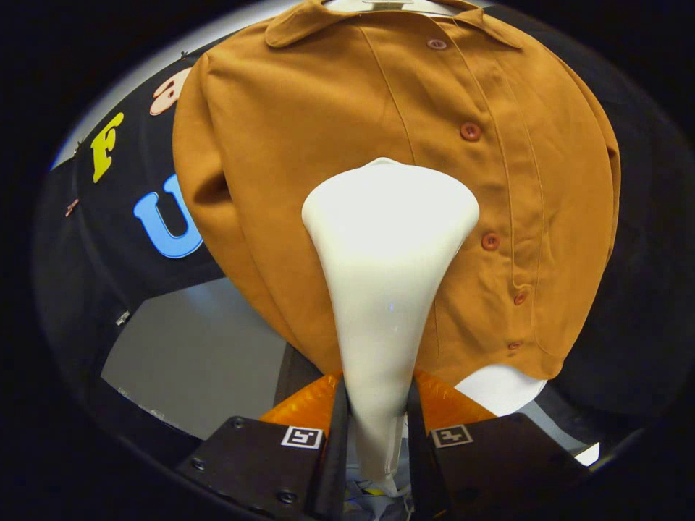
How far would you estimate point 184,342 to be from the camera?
0.264 meters

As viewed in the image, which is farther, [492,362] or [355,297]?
[492,362]

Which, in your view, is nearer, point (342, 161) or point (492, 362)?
point (342, 161)

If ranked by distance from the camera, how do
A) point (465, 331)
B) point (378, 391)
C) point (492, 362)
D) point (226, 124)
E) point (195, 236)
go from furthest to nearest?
point (195, 236) > point (492, 362) > point (465, 331) > point (226, 124) > point (378, 391)

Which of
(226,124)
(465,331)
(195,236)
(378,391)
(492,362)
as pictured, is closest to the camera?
(378,391)

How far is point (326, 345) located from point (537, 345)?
26.7cm

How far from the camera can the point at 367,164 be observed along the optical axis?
149mm

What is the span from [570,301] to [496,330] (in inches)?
4.65

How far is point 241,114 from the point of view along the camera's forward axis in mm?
134

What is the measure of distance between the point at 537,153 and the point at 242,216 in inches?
9.77

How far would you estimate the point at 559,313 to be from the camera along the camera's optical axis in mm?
194

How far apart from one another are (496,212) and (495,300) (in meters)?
0.094

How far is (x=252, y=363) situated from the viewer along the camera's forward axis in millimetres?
205

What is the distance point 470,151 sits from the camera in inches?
5.41

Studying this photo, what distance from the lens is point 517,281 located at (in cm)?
18.0

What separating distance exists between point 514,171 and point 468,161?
4.4 cm

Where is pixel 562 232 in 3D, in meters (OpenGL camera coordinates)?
(0.208, 0.035, -0.160)

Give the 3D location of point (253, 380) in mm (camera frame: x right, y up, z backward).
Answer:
(-93, -127, -184)

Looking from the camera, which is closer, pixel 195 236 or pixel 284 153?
pixel 284 153

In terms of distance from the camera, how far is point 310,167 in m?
0.153

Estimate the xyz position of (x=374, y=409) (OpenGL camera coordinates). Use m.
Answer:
(0.011, -0.086, -0.096)

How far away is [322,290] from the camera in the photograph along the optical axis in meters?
0.192

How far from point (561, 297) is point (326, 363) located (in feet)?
0.921
